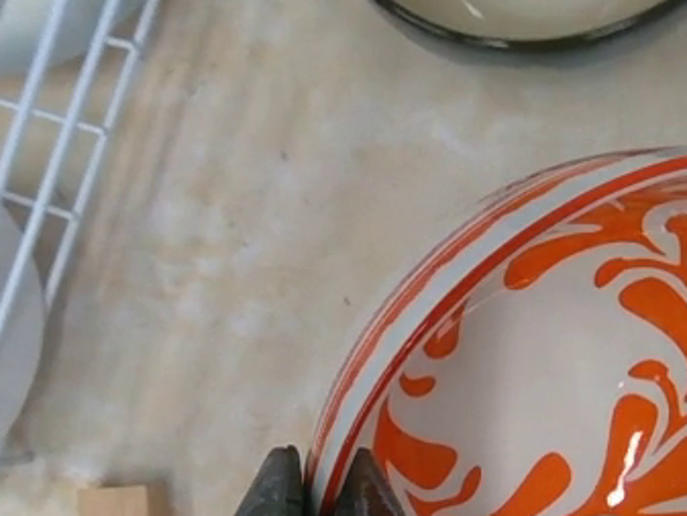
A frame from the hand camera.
Need depth of the spot at pixel (325, 302) from the camera. Tell me briefly.
Answer: The spot at pixel (325, 302) lies at roughly 287mm from the camera.
Need depth of the spot at pixel (51, 482) from the camera. Tell me briefly.
Answer: The spot at pixel (51, 482) lies at roughly 297mm from the camera.
Need depth of the spot at pixel (23, 466) from the camera. Tell me briefly.
Answer: The spot at pixel (23, 466) lies at roughly 301mm from the camera.
Need depth of the spot at pixel (215, 74) from the camera. Tell me briefly.
Answer: The spot at pixel (215, 74) lies at roughly 312mm from the camera.
Need depth of the spot at pixel (418, 325) from the camera. Tell me briefly.
Answer: The spot at pixel (418, 325) lies at roughly 122mm from the camera.
Need depth of the spot at pixel (498, 304) from the camera. Tell me briefly.
Answer: The spot at pixel (498, 304) lies at roughly 157mm from the camera.
How much distance separates the camera from the spot at pixel (223, 194)? Tell me briefly.
Answer: In this image, the depth of the spot at pixel (223, 194) is roughly 303mm.
how far away is the spot at pixel (215, 74) from the spot at pixel (325, 302)
Tell me briefly.
Answer: The estimated distance from the spot at pixel (215, 74) to the spot at pixel (325, 302) is 90mm.
